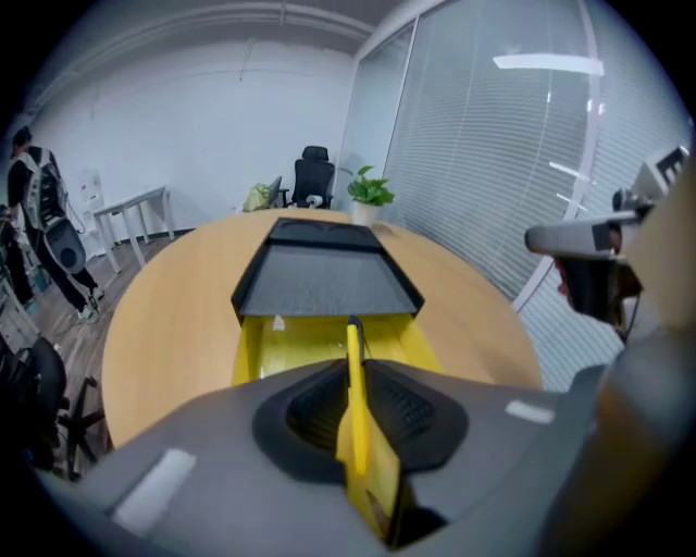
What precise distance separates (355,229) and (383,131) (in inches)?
48.60

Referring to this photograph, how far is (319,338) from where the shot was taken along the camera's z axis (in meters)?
0.195

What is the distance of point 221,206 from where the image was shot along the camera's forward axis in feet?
6.001

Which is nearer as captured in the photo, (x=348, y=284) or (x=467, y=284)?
(x=348, y=284)

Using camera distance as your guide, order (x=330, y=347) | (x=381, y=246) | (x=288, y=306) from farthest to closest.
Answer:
(x=381, y=246)
(x=330, y=347)
(x=288, y=306)

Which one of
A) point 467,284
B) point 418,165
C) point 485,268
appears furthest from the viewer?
point 418,165

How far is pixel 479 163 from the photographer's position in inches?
19.36

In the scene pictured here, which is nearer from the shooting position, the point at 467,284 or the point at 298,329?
the point at 298,329

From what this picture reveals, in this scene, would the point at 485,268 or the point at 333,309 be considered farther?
the point at 485,268

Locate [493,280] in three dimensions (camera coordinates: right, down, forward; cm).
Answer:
(55.3, 1.2, 52.0)

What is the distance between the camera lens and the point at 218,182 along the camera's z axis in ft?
5.354

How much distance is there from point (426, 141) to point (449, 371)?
1.048 metres

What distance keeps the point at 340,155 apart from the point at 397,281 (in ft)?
7.269

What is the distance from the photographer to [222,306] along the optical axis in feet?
0.687

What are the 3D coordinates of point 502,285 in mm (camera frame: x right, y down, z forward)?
(569, 32, 483)

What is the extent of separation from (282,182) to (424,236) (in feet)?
6.728

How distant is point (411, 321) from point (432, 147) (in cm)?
95.3

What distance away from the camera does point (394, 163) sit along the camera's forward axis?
38.03 inches

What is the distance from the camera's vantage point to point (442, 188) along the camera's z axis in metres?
0.685

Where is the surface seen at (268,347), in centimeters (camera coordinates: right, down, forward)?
(-9.6, 8.2, 17.0)

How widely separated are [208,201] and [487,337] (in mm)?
2900

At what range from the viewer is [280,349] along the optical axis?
173 millimetres

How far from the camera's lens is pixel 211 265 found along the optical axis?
0.275 meters
